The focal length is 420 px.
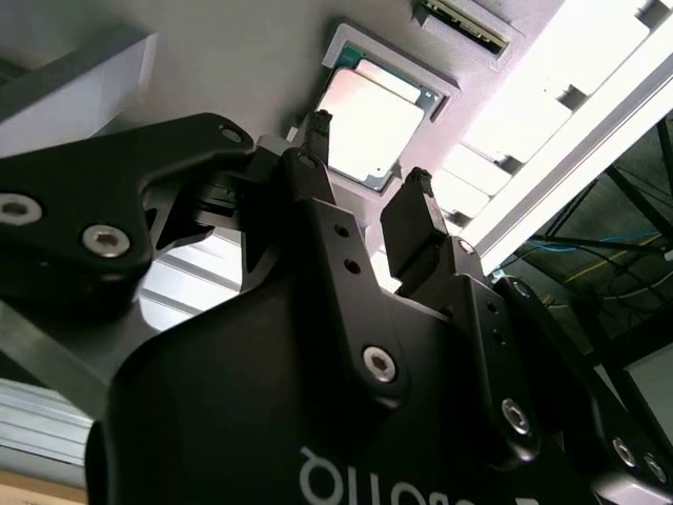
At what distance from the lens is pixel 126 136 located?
3.57 inches

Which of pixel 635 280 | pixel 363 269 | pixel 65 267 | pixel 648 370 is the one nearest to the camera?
pixel 65 267

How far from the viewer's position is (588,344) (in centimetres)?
152.5

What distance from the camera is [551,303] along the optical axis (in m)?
1.390

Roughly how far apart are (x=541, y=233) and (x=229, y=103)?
1.191 meters

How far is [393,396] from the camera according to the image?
6.6 centimetres

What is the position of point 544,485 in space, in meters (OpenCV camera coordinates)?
(0.039, 0.043, 0.076)

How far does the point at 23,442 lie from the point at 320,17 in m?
0.541

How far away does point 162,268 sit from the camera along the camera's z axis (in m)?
0.274

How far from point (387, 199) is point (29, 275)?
0.176m

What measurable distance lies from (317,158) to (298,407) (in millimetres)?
79

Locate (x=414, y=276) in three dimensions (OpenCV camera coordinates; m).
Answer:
(0.027, 0.008, 0.140)

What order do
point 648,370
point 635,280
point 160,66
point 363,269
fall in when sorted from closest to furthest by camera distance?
point 363,269, point 160,66, point 648,370, point 635,280

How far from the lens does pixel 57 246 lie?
2.44 inches

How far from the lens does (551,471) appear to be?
7.9 cm

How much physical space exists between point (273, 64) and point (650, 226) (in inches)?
53.33

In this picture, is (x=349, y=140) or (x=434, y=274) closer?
(x=434, y=274)

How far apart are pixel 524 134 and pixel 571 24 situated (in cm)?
4.9

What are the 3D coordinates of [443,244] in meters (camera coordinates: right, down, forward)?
(0.036, -0.002, 0.138)

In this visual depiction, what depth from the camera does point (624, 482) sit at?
8.1cm

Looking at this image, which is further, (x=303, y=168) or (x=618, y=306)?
(x=618, y=306)

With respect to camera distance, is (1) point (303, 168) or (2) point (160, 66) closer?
(1) point (303, 168)

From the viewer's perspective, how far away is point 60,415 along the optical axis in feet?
1.361
